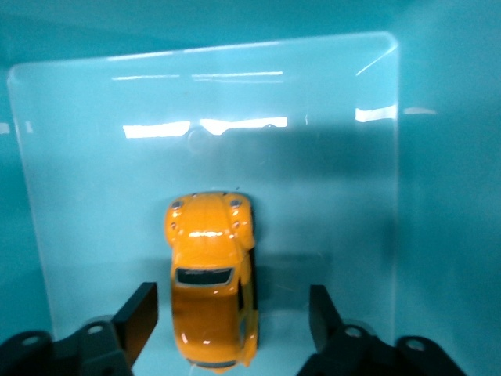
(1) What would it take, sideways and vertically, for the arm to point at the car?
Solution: Just 0.5 in to the left and 1.7 in up.
